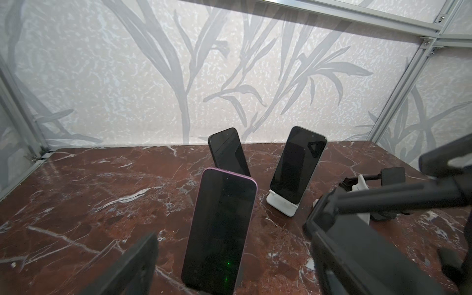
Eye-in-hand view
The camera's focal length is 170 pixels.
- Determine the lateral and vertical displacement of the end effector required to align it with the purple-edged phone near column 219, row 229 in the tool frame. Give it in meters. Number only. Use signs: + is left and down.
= (0.019, 0.089)
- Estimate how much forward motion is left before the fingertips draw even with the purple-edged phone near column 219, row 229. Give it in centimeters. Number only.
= 7.6
